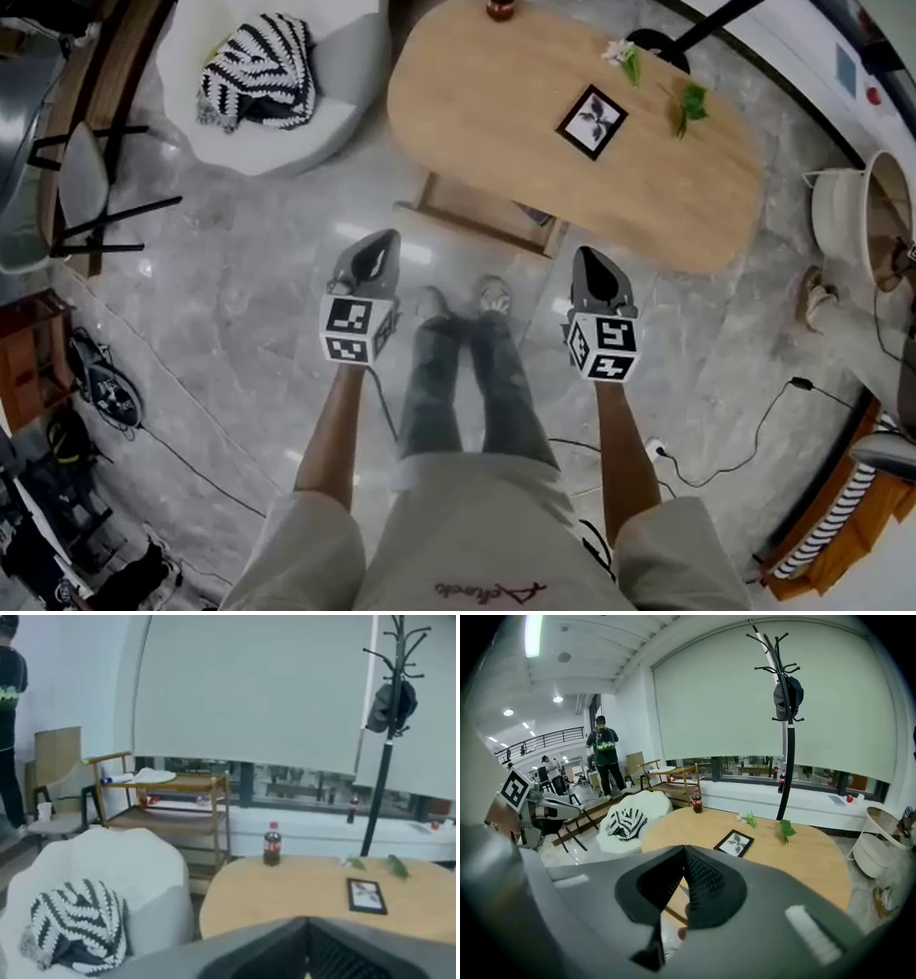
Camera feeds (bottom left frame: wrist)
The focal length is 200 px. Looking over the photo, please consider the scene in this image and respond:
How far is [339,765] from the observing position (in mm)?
1237

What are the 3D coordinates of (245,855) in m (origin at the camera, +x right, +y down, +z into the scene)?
(0.112, 0.408, 1.362)

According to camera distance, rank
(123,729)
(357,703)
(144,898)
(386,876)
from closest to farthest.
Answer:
1. (386,876)
2. (144,898)
3. (357,703)
4. (123,729)

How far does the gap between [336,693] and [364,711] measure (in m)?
0.244

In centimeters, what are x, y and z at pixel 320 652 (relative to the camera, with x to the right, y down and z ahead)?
(53.8, -99.9, 108.4)

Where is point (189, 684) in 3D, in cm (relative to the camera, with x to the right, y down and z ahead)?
(-29.6, -75.9, 133.5)

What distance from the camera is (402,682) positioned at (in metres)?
0.638

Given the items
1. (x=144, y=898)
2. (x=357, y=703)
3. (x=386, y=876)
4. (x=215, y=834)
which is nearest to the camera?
(x=386, y=876)

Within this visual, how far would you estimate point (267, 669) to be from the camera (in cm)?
119.6

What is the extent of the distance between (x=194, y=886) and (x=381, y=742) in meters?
1.558

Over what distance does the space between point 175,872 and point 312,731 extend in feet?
3.813

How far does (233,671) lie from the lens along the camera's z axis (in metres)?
1.249

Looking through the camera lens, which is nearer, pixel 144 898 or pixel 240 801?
pixel 144 898

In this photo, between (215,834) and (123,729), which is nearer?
(215,834)

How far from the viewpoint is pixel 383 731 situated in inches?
31.20

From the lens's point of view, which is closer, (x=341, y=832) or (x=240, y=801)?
(x=341, y=832)

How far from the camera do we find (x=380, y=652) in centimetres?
96.7

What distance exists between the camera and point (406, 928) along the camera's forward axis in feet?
0.933

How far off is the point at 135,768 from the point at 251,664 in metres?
1.127

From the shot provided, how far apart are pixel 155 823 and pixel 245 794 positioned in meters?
0.678

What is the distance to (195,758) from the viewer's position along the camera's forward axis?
1.458 metres

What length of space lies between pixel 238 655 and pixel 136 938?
5.118 ft

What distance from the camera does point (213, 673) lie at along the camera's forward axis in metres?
1.279
